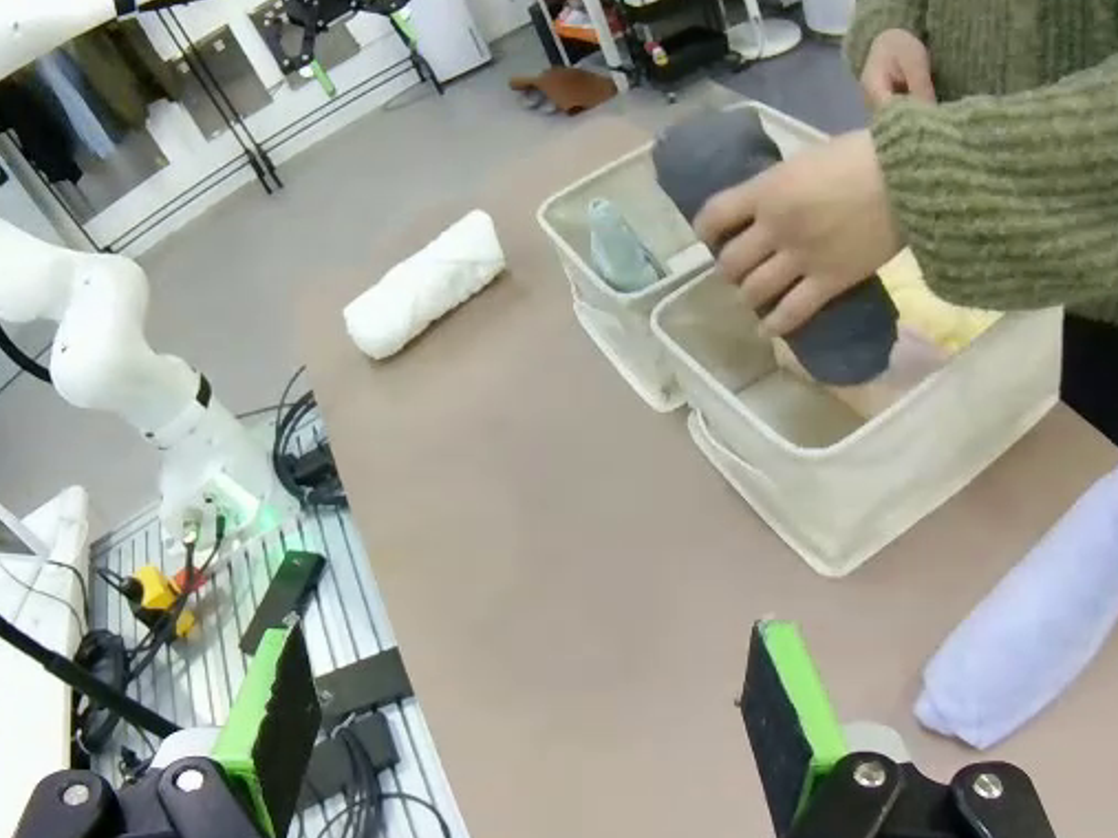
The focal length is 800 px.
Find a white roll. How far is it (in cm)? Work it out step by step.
Location: (459, 263)
Opposite edges: (353, 341), (494, 236)
Size in the image = sqrt((494 - 353)**2 + (341 - 236)**2) = 176 px
Actual size ~ 21.3 cm
Depth = focal length * actual size / size in the image = 800 * 21.3 / 176 = 96.8 cm
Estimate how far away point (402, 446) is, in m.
0.86
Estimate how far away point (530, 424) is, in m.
0.80
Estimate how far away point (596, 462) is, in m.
0.74
